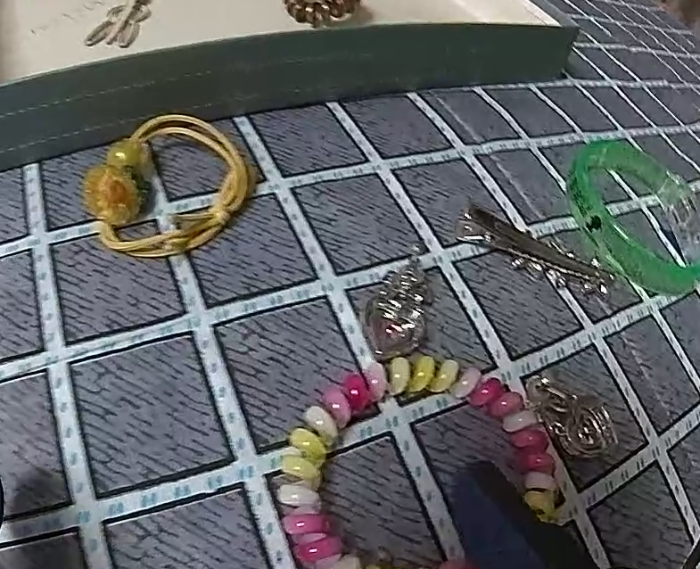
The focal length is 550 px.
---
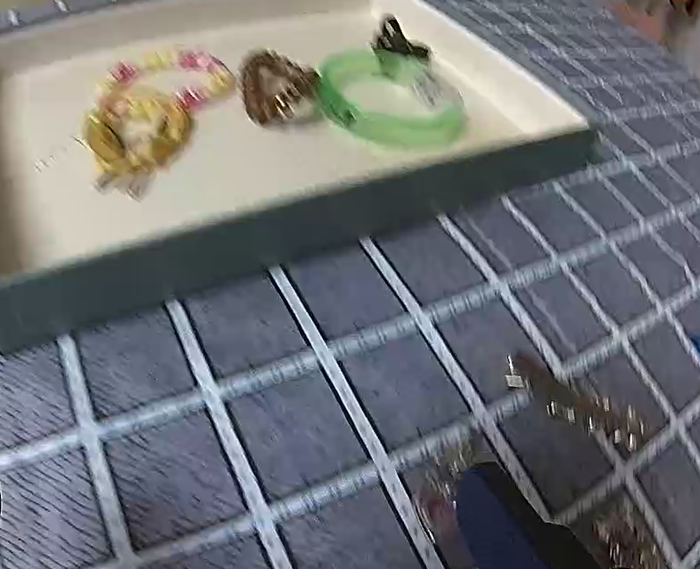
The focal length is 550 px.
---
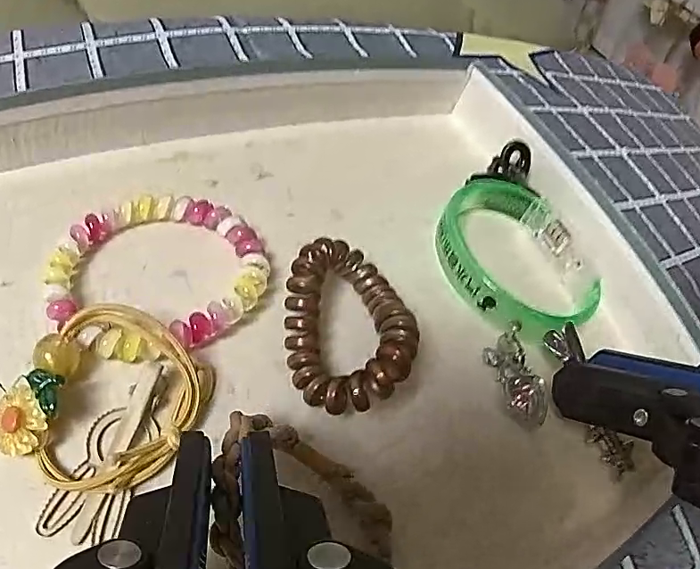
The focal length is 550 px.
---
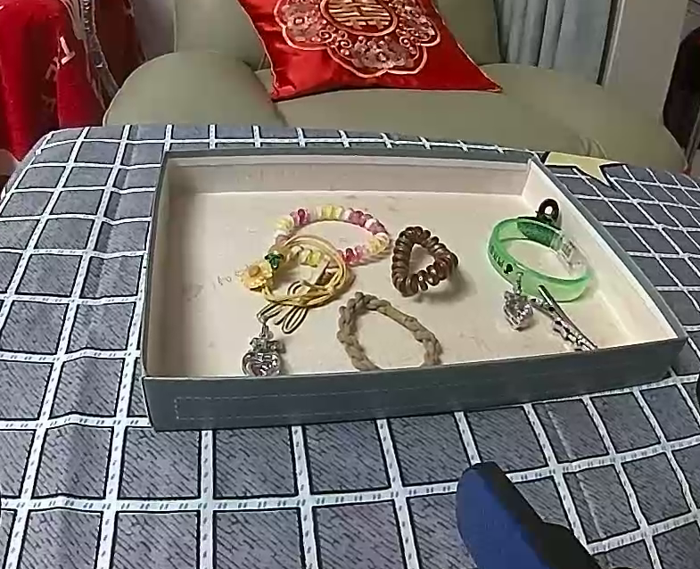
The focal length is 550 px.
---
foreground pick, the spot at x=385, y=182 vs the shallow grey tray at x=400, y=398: shallow grey tray at x=400, y=398
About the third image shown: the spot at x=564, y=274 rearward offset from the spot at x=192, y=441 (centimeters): 13
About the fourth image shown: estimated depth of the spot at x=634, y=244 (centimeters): 42
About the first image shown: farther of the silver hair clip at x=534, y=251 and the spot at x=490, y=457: silver hair clip at x=534, y=251
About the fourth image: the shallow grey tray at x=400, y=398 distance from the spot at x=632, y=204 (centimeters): 37
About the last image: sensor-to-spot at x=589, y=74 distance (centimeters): 118
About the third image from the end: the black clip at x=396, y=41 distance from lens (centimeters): 31
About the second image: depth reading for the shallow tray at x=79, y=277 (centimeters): 15
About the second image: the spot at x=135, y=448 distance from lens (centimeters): 15
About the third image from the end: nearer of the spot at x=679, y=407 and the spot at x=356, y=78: spot at x=679, y=407
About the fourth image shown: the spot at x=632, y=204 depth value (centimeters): 48
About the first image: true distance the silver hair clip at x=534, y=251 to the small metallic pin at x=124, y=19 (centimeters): 20
